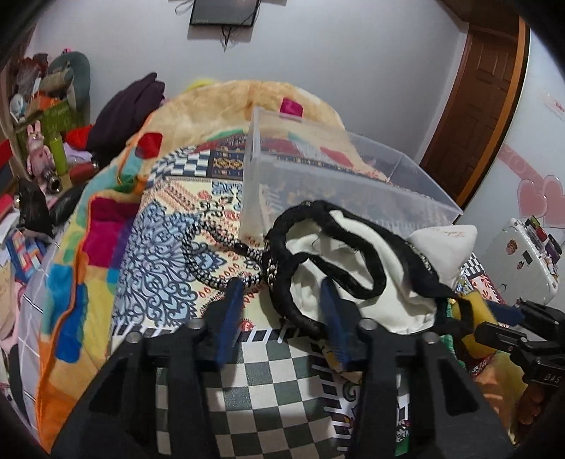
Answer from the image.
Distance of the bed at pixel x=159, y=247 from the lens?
15 cm.

